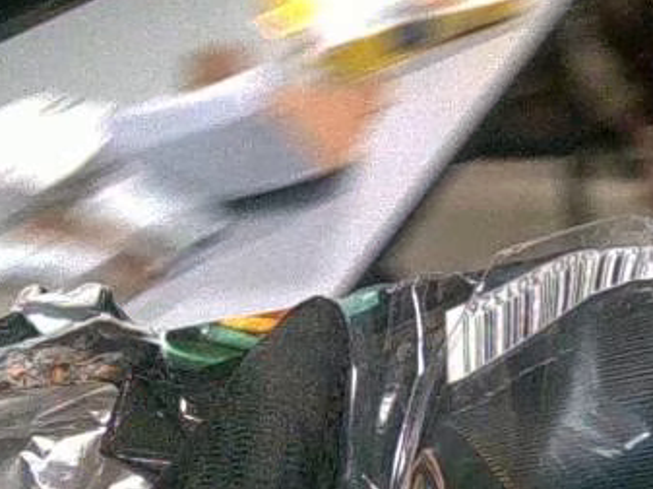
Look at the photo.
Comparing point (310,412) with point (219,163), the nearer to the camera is point (310,412).
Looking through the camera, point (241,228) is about 45 centimeters away.
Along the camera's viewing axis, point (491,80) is 56 centimeters out.
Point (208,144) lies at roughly 42 centimeters from the camera.
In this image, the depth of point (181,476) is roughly 7 centimeters.
